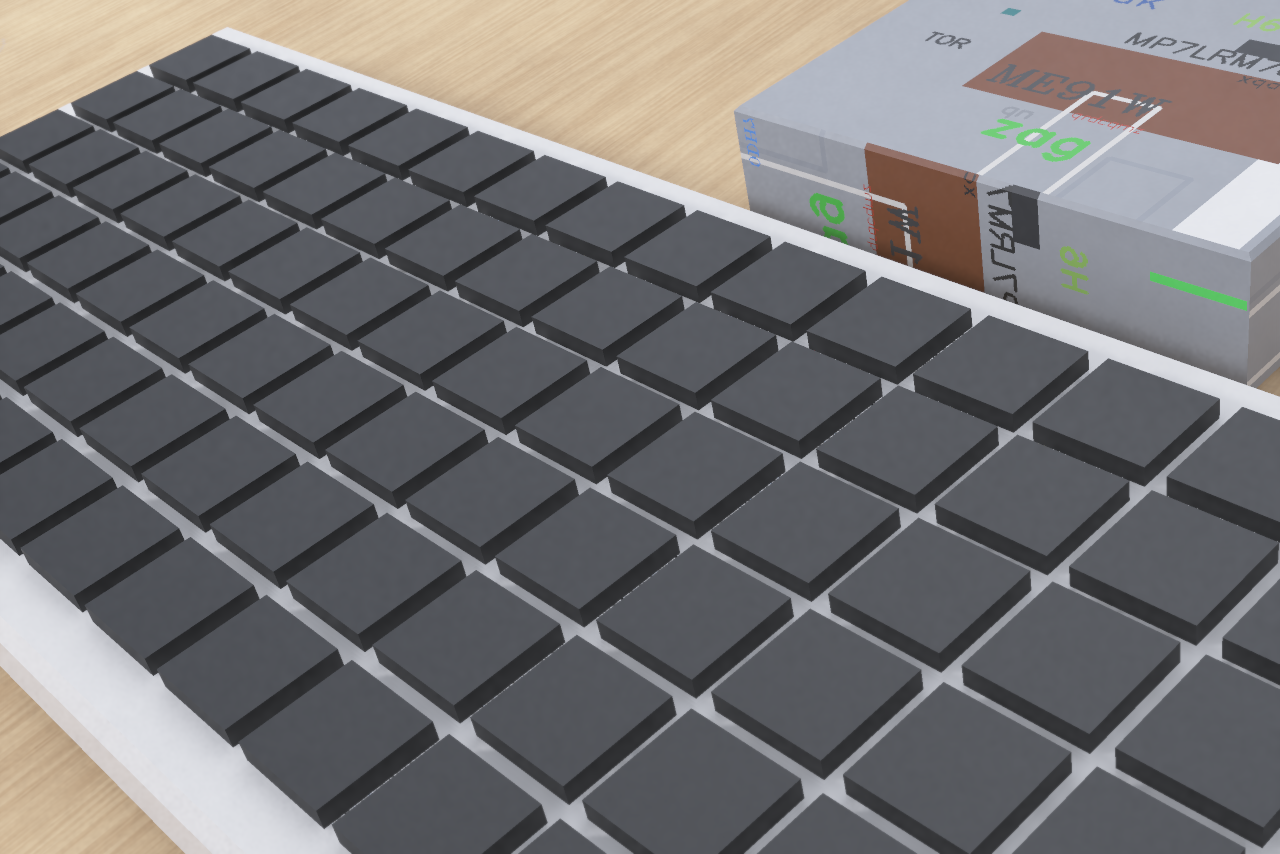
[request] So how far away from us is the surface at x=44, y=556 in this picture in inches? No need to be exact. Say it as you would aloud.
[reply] nine inches
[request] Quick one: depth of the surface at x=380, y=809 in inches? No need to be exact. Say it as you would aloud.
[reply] seven inches
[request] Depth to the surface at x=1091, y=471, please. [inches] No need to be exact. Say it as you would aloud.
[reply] eight inches
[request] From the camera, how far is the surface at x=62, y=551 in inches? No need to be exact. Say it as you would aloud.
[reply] nine inches
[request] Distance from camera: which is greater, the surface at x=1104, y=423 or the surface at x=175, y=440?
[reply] the surface at x=175, y=440
